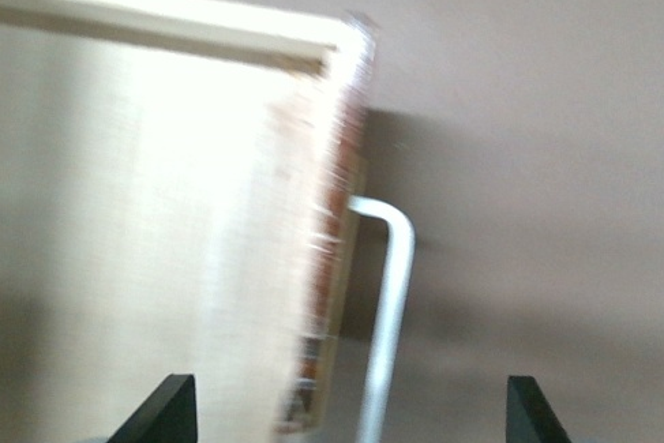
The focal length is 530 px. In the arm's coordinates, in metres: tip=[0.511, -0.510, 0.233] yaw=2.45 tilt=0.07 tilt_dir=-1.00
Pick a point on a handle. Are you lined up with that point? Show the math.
Handle: pixel (401, 233)
Spot straight below the gripper: (393, 248)
Offset right in the picture ≈ 0.010 m
Offset up in the picture ≈ 0.027 m
Picture right, in the arm's axes = (cos(yaw), sin(yaw)) = (cos(2.45), sin(2.45)) = (-0.770, 0.638)
Picture up, in the arm's axes = (-sin(yaw), cos(yaw)) = (-0.638, -0.770)
Move = offset right × picture right + offset up × picture up = 0.010 × (-0.770, 0.638) + 0.027 × (-0.638, -0.770) = (-0.025, -0.014) m
Goal = tip + move = (0.511, -0.510) + (-0.025, -0.014) = (0.486, -0.524) m
Distance to move = √((-0.025)² + (-0.014)²) = 0.029 m
Lined up (within 0.02 m)? 0.029 ≥ 0.02, so no
